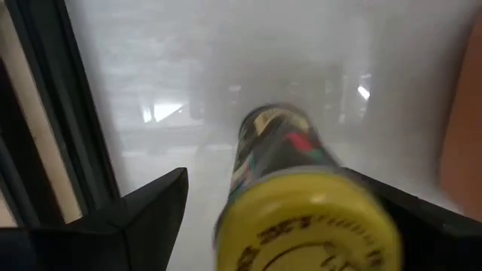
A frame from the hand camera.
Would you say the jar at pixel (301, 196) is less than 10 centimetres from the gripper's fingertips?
yes

